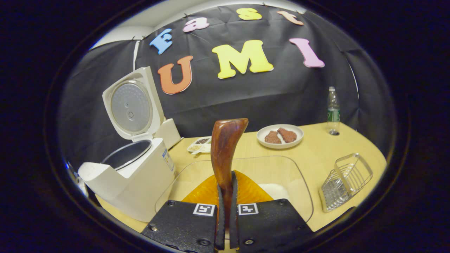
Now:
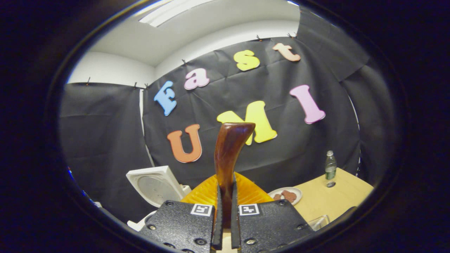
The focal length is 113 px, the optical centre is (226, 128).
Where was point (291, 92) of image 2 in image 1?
[291, 40]
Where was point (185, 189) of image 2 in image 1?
[167, 121]
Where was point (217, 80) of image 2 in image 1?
[217, 24]
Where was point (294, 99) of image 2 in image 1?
[293, 45]
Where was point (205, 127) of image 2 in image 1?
[198, 57]
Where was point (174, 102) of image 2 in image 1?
[170, 42]
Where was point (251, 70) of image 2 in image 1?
[253, 20]
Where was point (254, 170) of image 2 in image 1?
[247, 101]
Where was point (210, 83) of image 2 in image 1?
[209, 26]
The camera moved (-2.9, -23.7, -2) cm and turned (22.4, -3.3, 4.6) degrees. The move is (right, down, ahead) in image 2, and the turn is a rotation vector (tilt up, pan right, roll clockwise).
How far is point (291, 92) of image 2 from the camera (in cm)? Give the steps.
Same point in image 1: (291, 40)
Lens distortion: too large to triangulate
Estimated depth ≈ 66.9 cm
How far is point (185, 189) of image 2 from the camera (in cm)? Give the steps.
Same point in image 1: (167, 121)
Lens distortion: too large to triangulate
Estimated depth ≈ 62.7 cm
